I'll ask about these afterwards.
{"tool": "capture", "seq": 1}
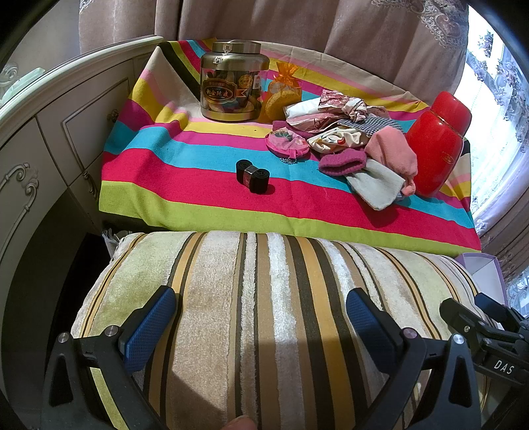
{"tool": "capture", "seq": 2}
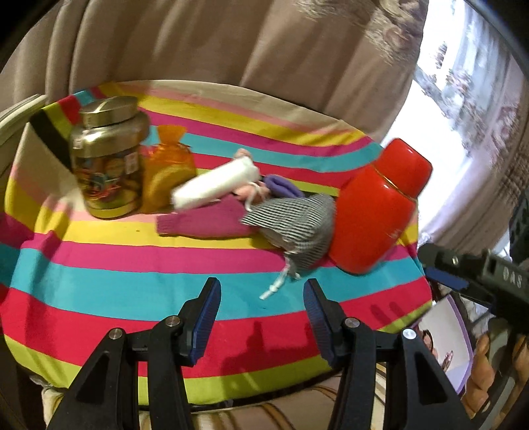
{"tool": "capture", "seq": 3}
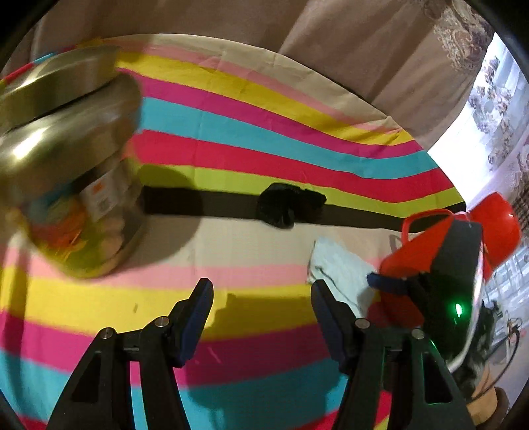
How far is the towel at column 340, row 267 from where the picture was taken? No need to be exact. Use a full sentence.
Relative to the camera, the towel at column 340, row 267 sits at a depth of 8 inches.

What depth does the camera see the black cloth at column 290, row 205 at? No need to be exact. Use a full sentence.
The camera is separated from the black cloth at column 290, row 205 by 10 inches.

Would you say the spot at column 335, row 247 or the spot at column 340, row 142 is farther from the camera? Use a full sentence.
From the camera's viewpoint, the farther of the spot at column 335, row 247 and the spot at column 340, row 142 is the spot at column 340, row 142.

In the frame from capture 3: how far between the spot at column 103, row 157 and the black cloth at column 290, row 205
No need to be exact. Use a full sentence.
The distance of the spot at column 103, row 157 from the black cloth at column 290, row 205 is about 8 inches.

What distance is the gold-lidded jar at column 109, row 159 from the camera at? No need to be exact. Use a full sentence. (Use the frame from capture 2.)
The gold-lidded jar at column 109, row 159 is at a depth of 8 inches.

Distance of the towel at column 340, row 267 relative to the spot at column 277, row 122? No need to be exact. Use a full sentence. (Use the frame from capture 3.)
The Euclidean distance from the spot at column 277, row 122 to the towel at column 340, row 267 measures 12 inches.

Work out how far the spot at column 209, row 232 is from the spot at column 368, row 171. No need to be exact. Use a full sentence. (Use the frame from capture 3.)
As the crow flies, the spot at column 209, row 232 to the spot at column 368, row 171 is 17 inches.

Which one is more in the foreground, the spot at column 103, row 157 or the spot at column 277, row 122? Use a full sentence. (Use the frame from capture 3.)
Comparing the spot at column 103, row 157 with the spot at column 277, row 122, the nearer to the camera is the spot at column 103, row 157.

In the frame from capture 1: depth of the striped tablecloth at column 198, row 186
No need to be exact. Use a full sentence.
Judging by eye, the striped tablecloth at column 198, row 186 is 10 inches from the camera.

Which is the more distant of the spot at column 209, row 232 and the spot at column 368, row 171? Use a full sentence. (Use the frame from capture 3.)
Of the pair the spot at column 209, row 232 and the spot at column 368, row 171, the one farther out is the spot at column 368, row 171.

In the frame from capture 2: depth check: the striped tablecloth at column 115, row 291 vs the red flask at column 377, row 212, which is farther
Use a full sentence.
As for the striped tablecloth at column 115, row 291 and the red flask at column 377, row 212, the farther away is the red flask.

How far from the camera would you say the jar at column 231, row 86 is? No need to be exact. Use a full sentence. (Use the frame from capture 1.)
In camera coordinates, the jar at column 231, row 86 has a depth of 12 inches.

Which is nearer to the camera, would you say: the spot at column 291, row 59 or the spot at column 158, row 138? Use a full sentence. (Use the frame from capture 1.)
Looking at the spot at column 291, row 59 and the spot at column 158, row 138, the camera sits closer to the spot at column 158, row 138.

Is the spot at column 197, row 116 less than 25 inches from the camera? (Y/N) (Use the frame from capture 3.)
Y

